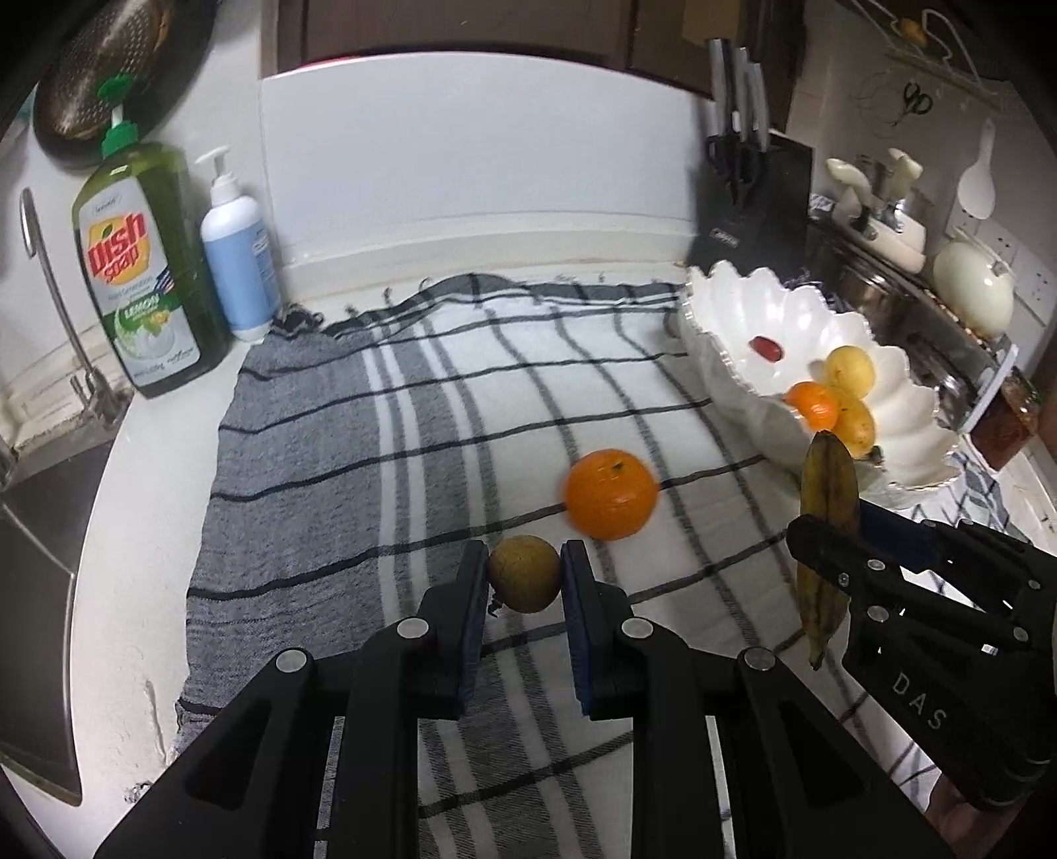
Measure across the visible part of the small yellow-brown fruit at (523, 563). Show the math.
Actual size ≈ 2.3 cm
Endpoints: (523, 534), (525, 614)
Size in the image = sqrt((525 - 523)^2 + (614 - 534)^2) = 80 px
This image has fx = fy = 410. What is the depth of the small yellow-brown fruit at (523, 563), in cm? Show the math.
Distance = focal length * actual size / size in the image = 410 * 2.3 / 80 = 11.8 cm
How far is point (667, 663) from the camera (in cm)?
6.4
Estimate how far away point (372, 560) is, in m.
0.188
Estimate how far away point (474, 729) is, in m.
0.140
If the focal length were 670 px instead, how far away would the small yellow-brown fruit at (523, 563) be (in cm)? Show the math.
Distance = focal length * actual size / size in the image = 670 * 2.3 / 80 = 19.3 cm
